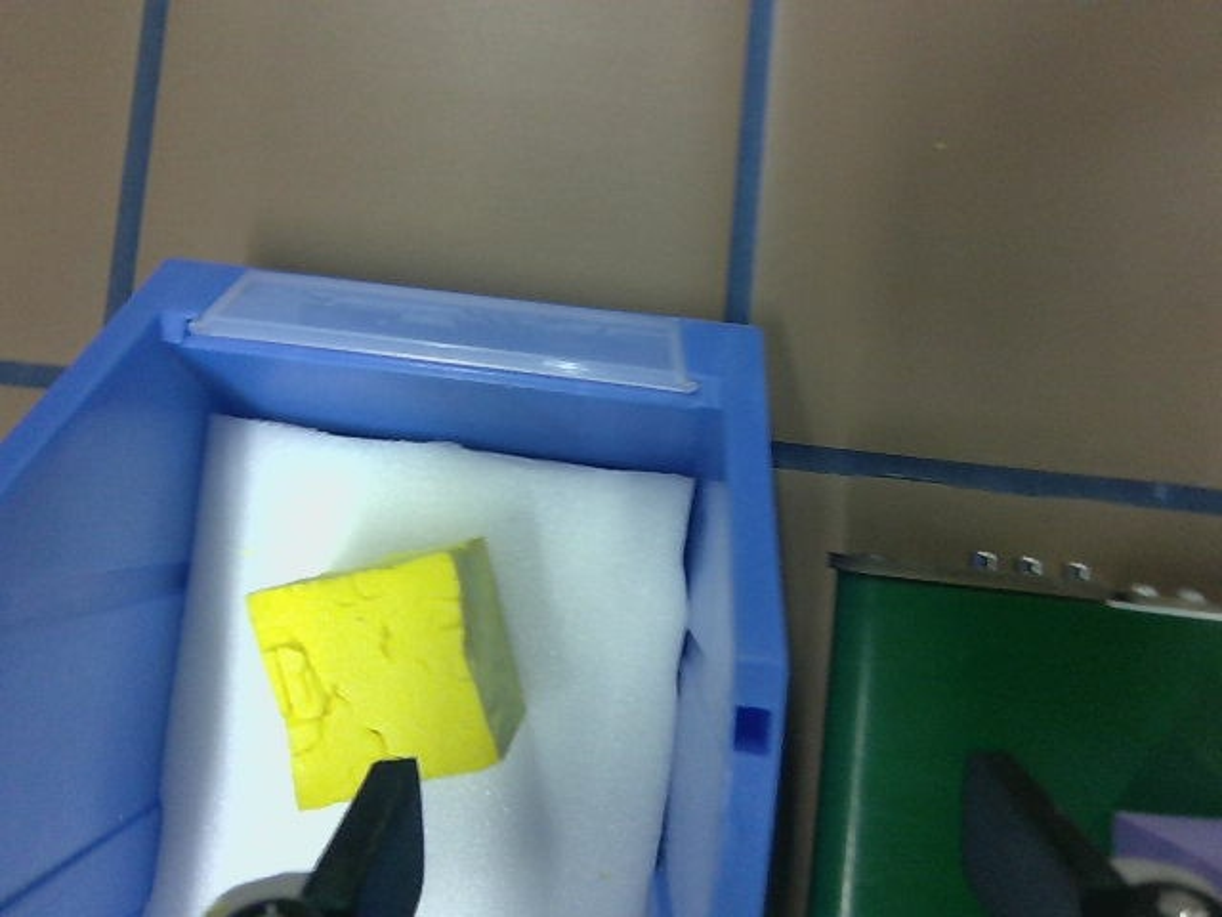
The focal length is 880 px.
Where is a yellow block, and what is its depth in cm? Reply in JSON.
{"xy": [390, 673], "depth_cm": 25.0}
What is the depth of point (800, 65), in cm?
34.4
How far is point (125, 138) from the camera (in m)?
0.350
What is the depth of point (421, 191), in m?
0.347
